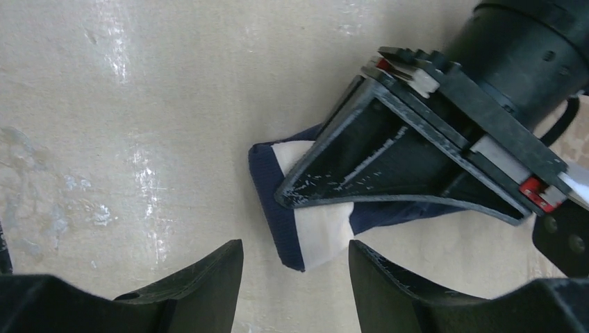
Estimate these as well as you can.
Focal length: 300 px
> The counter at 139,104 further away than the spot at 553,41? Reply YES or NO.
YES
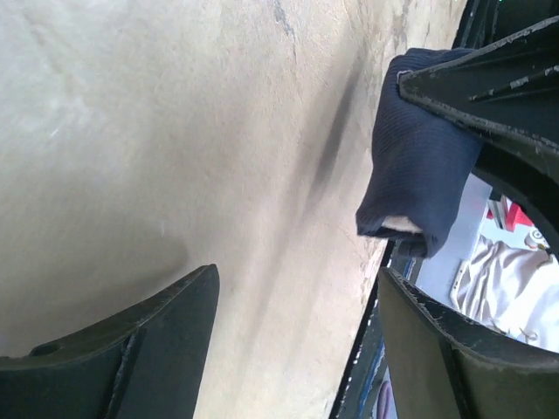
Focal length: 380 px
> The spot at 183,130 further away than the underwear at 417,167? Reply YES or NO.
NO
